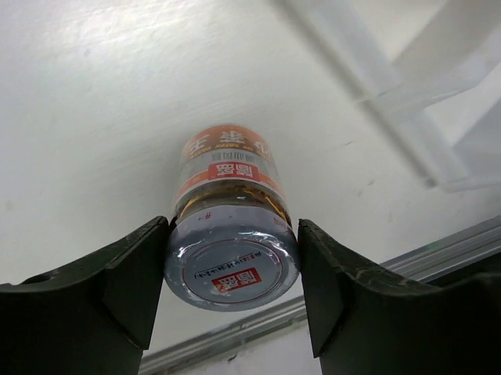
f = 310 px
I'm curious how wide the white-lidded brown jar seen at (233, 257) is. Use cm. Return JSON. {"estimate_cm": 5.1}
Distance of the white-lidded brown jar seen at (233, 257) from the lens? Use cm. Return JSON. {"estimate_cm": 12.4}
